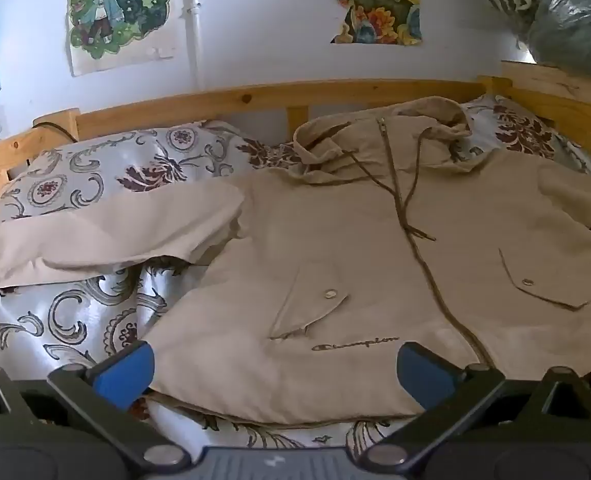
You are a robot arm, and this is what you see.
please estimate depth for the floral sheet near (16, 349)
Give it in metres. No need to be exact. Leave out the unit.
Answer: 0.24
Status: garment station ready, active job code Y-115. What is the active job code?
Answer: The active job code is Y-115.
The beige hooded zip jacket near (375, 267) vs the wooden rail near (221, 100), which is nearer the lens?
Answer: beige hooded zip jacket
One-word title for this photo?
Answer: Jacket
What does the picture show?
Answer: A beige hooded jacket is spread out on silvery patterned fabric in front of a wooden rail, with a gripper's blue-padded fingers at the bottom.
Checking: how far is the spot at (501, 194) from my camera right now? Give it in metres. No need to be exact. Leave out the unit.
Answer: 0.55
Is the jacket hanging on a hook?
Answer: No, the jacket is laid out flat on patterned fabric.
Depth estimate for the spot at (168, 266), please. Give it in metres. No need to be exact. Leave out the unit.
Answer: 0.47
